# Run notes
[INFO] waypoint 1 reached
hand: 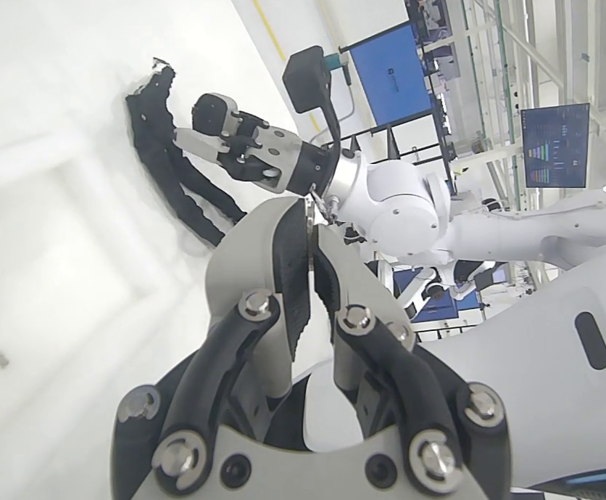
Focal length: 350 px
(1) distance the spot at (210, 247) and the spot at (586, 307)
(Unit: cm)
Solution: 45.1
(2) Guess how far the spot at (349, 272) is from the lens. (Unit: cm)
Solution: 11.1
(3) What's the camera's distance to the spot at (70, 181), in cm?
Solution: 25.4
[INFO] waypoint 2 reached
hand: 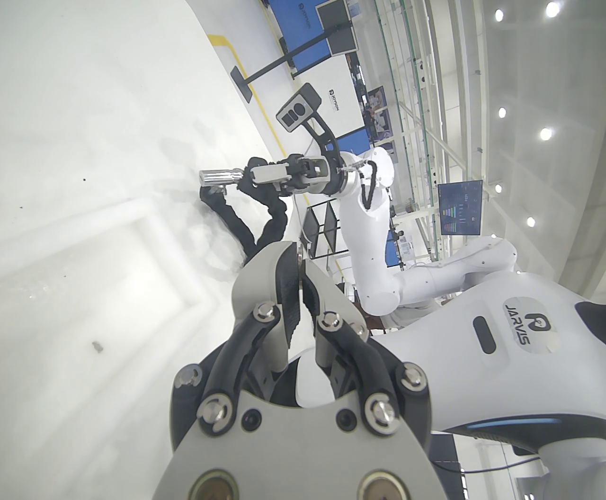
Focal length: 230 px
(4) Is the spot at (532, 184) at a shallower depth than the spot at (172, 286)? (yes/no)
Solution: No.
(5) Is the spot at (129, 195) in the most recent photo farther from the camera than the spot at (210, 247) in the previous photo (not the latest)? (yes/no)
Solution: No.
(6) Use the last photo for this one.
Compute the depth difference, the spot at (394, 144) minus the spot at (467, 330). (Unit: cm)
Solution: 480.7
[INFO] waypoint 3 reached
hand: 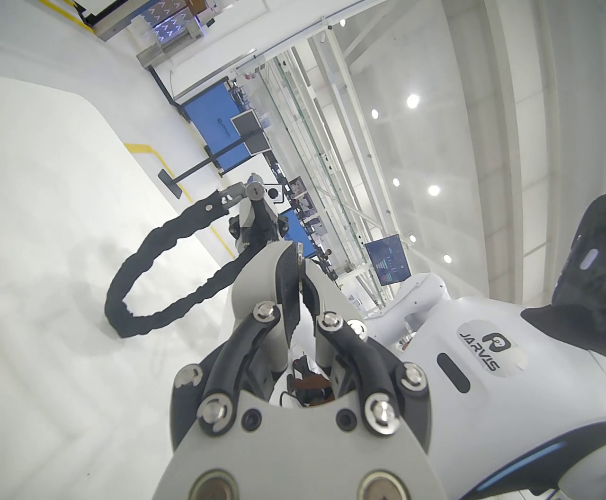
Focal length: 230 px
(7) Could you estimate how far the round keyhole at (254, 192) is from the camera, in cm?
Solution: 23.9
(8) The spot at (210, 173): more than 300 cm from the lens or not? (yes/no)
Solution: Yes.
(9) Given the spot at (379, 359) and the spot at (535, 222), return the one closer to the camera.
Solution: spot at (379, 359)
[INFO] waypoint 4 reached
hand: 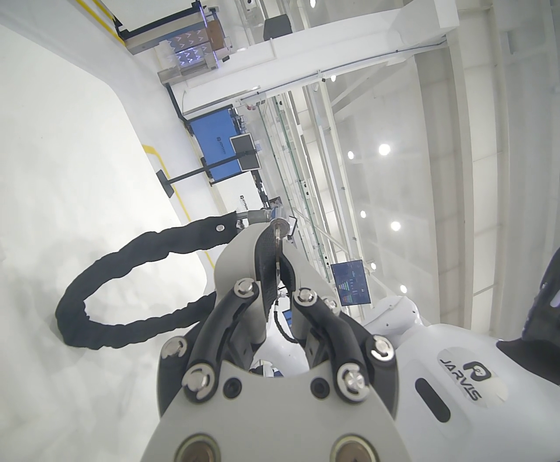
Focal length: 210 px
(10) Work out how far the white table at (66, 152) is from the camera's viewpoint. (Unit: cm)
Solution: 29.8
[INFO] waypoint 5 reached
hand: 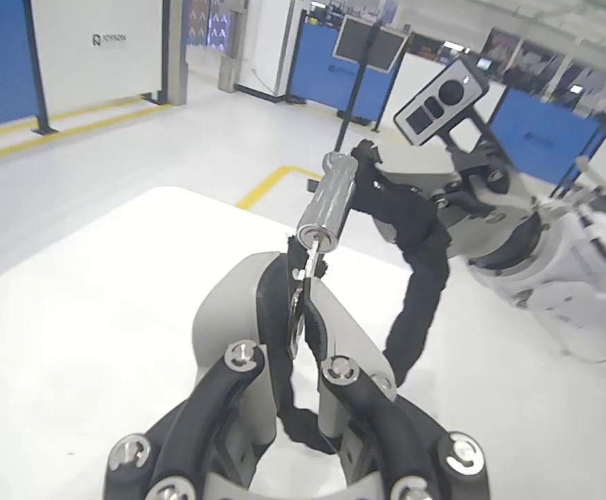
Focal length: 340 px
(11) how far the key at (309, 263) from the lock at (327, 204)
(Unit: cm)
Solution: 2.6
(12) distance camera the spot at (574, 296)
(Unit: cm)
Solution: 25.2
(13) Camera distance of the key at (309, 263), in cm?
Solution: 13.3
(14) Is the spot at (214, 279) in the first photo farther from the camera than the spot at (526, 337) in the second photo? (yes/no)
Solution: No.
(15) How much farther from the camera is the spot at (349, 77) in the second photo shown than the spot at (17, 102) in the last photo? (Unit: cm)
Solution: 112.8
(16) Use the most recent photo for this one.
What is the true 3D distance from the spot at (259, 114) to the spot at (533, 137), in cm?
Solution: 289.0
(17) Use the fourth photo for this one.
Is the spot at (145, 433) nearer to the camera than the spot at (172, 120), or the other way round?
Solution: spot at (145, 433)
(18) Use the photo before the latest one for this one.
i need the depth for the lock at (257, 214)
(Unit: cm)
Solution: 18.9
